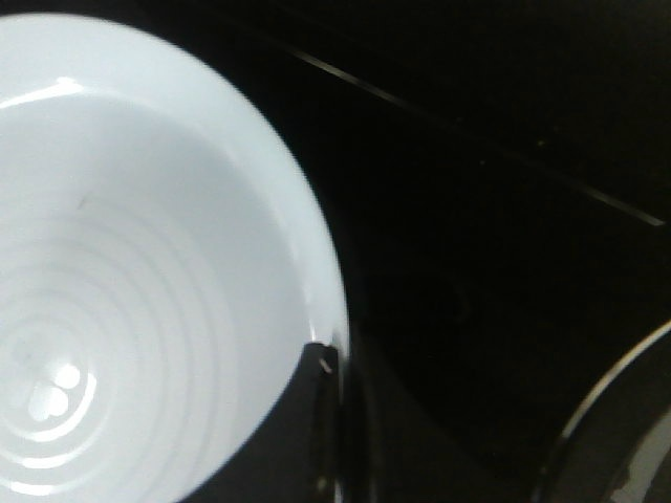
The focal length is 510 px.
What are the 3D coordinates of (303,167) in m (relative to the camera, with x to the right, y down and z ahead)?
(-0.008, -0.021, 0.149)

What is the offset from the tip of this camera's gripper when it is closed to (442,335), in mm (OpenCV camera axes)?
(27, -6, 22)

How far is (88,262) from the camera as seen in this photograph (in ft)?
0.45

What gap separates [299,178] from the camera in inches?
4.66

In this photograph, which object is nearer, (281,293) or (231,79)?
(281,293)

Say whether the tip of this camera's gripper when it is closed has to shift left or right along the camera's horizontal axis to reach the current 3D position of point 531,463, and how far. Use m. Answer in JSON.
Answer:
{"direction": "right", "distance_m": 0.047}

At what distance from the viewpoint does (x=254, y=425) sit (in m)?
0.12

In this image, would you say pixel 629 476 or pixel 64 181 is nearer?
pixel 629 476

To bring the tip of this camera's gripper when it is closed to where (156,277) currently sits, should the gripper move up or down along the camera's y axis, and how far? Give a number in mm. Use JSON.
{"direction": "up", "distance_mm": 22}

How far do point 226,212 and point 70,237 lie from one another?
0.148ft

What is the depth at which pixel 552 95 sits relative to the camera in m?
0.14

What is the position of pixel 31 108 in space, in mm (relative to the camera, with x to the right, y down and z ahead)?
(-81, -36, 141)

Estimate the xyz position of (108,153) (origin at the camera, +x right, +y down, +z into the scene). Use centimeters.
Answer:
(-6.0, -2.3, 13.9)

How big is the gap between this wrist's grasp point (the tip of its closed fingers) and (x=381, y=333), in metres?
0.03

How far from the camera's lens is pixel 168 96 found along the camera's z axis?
132 mm

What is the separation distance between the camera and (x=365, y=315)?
0.14 metres

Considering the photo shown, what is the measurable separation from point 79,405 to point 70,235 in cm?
4.4

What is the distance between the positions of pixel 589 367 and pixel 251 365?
0.280ft

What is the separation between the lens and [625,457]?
0.382ft

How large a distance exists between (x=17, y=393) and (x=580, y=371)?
14.6 cm

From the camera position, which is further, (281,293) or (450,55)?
(450,55)

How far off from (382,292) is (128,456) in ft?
0.25

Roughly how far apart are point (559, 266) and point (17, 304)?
0.14 m

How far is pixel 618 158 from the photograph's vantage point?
0.449ft

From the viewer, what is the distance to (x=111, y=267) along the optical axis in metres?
0.14
